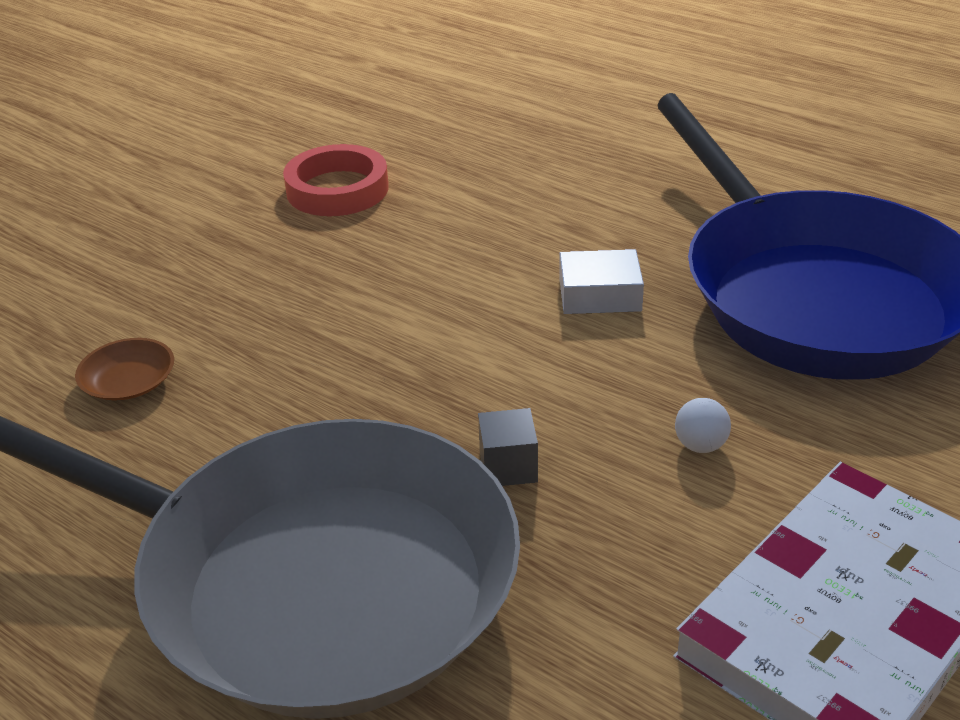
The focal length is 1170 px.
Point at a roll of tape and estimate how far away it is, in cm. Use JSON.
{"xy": [336, 196], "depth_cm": 112.2}
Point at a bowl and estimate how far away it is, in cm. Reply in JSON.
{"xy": [125, 368], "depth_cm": 95.0}
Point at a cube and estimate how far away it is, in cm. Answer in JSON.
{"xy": [509, 445], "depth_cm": 81.1}
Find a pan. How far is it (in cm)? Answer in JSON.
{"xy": [312, 560], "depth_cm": 77.9}
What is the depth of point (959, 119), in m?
1.25
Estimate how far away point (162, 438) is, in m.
0.89
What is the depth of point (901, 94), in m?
1.30
